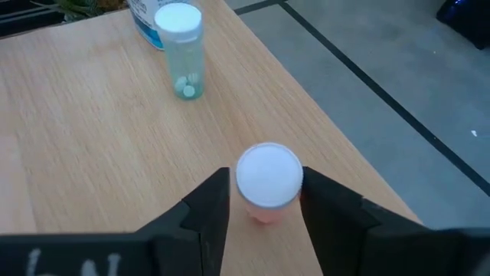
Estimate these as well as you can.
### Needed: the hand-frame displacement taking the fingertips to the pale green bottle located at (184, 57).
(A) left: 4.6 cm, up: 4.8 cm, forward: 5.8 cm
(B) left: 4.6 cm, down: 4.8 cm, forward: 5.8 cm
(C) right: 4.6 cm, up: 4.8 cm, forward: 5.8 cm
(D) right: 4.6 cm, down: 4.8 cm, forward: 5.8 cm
A

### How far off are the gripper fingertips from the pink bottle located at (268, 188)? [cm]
1.9 cm

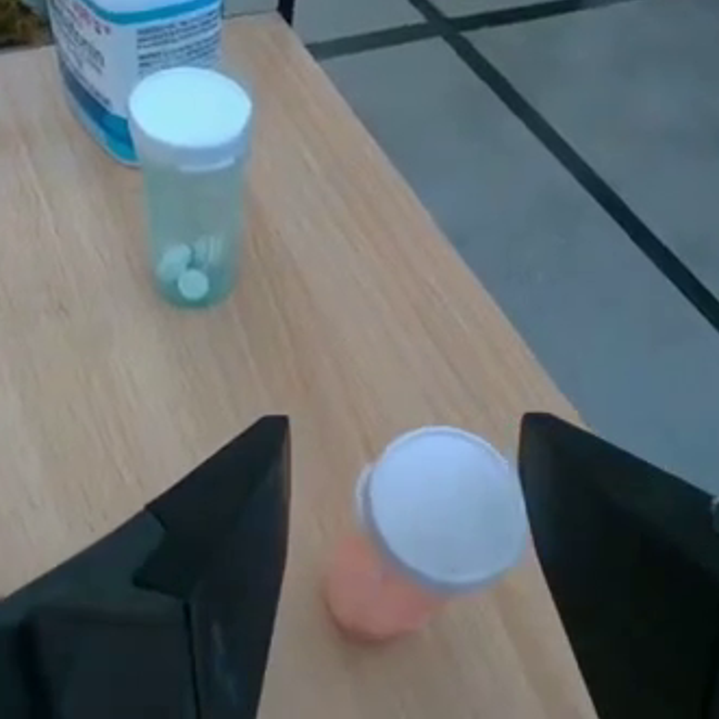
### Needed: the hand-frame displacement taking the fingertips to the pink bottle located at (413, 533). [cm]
Left: 0.1 cm, down: 1.3 cm, back: 0.5 cm

